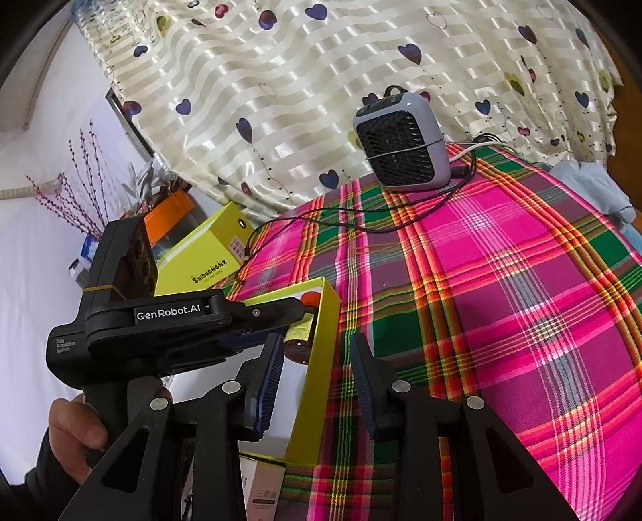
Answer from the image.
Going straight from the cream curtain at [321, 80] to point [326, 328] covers 55.9 centimetres.
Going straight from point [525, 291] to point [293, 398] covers 19.3 centimetres.
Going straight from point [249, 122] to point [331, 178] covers 23.1 centimetres.
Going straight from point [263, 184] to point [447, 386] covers 54.2 centimetres.
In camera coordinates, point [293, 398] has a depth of 17.6 centimetres.
